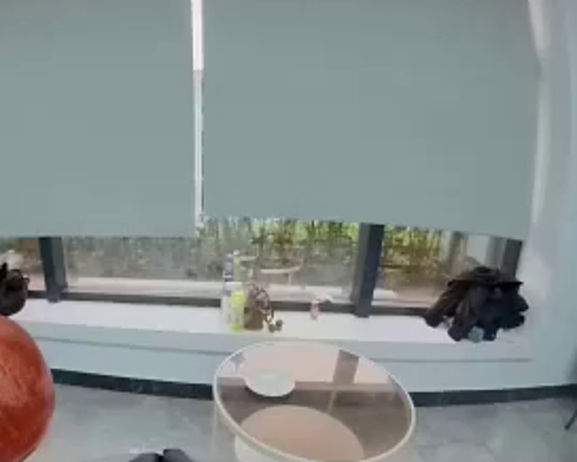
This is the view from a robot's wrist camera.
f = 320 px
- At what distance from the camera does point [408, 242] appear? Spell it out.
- one thousand six hundred sixty-five millimetres
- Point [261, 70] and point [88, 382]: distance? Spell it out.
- one thousand three hundred eighty-nine millimetres
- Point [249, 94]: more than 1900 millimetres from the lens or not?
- no
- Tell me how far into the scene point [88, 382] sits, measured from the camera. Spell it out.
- one thousand fifty-two millimetres
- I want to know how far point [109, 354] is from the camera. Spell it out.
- one thousand forty-one millimetres
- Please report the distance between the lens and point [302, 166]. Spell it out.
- one thousand two hundred one millimetres
